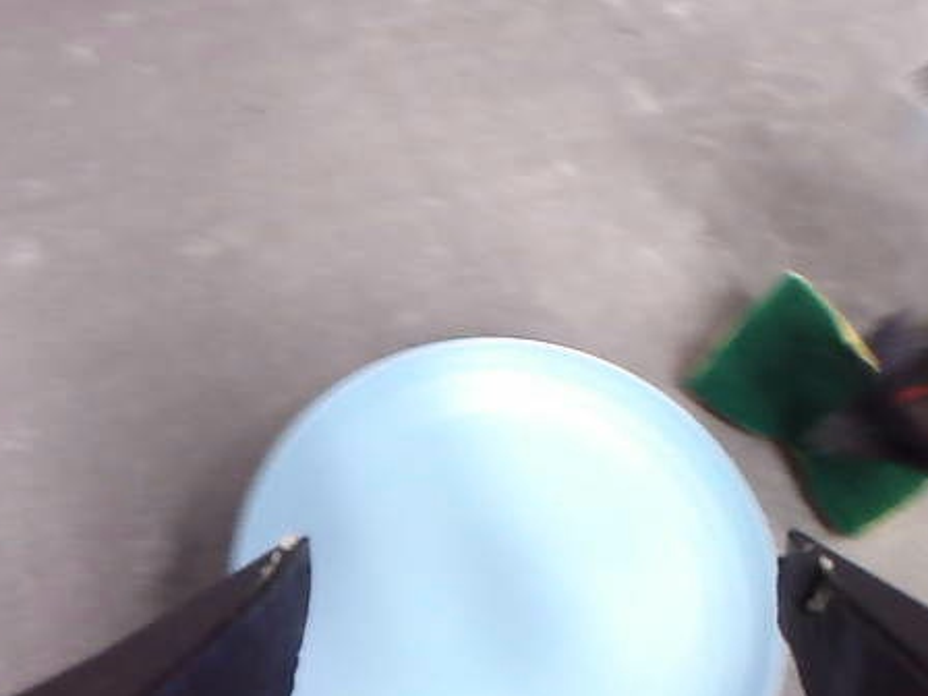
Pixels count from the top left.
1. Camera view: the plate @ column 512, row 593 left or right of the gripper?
Left.
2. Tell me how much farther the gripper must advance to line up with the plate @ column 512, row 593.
0.199 meters.
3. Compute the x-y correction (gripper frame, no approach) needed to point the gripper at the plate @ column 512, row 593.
Left by 0.013 meters / down by 0.136 meters.
